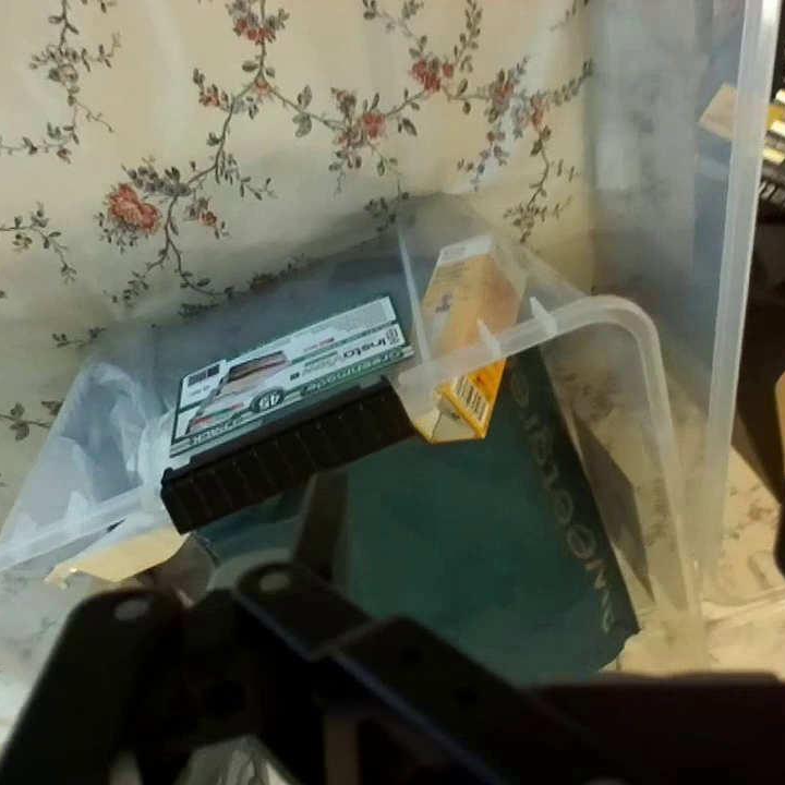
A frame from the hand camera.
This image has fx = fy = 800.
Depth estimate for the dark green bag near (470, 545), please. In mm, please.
524 millimetres
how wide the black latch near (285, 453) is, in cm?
3.4 centimetres
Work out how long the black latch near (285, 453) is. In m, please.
0.125 metres
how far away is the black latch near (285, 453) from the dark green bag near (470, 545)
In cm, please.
18.3 centimetres
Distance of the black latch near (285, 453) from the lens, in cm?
38.6 centimetres
